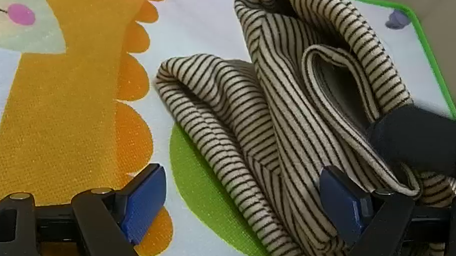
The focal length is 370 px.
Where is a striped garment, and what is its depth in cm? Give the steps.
Location: (274, 118)
Opposite edges: (220, 181), (391, 60)
Size in the image = sqrt((391 - 220)^2 + (181 - 60)^2) = 209 px
True size ≈ 9.1 cm
Depth = focal length * true size / size in the image = 370 * 9.1 / 209 = 16.1 cm
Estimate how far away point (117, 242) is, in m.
0.073
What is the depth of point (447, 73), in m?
0.550
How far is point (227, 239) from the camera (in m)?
0.147
